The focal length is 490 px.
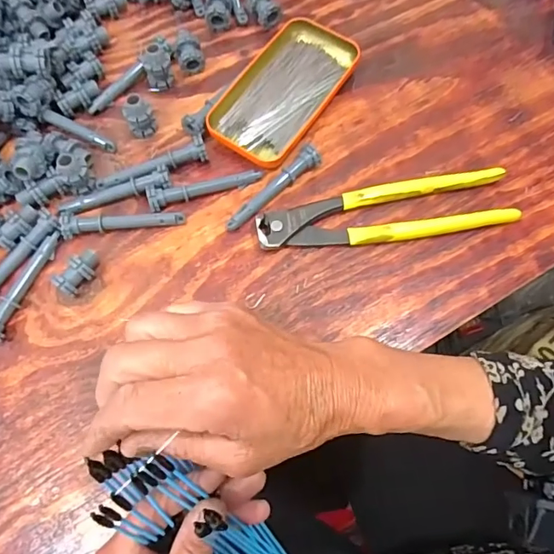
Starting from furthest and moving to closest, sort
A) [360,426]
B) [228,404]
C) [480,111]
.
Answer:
[480,111]
[360,426]
[228,404]

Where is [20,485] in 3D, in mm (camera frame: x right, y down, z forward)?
(-177, 143, 334)

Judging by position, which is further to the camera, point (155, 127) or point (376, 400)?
point (155, 127)

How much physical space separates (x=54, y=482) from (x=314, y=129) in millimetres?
341

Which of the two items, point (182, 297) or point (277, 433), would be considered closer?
point (277, 433)

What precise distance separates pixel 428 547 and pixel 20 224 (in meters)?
0.580

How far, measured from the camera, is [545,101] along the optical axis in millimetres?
432

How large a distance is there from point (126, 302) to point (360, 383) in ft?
0.663

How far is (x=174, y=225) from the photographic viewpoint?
1.296 ft

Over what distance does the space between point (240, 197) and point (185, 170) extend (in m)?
0.055

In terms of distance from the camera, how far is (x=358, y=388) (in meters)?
0.258

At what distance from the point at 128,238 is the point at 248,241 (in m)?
0.099

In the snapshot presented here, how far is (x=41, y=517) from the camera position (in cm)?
32.7

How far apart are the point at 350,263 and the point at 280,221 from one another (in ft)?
0.211

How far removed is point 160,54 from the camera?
0.421m

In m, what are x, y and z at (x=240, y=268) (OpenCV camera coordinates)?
(-0.029, -0.007, 0.384)

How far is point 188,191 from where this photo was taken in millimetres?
395

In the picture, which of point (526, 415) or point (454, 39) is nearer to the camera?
point (526, 415)

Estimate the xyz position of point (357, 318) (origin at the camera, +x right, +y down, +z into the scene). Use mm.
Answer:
(61, 31, 366)

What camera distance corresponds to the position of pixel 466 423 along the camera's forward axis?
0.876 ft

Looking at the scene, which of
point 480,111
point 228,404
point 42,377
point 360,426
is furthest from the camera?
point 480,111

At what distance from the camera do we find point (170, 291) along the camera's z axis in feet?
1.239

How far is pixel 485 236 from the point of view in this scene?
0.389m
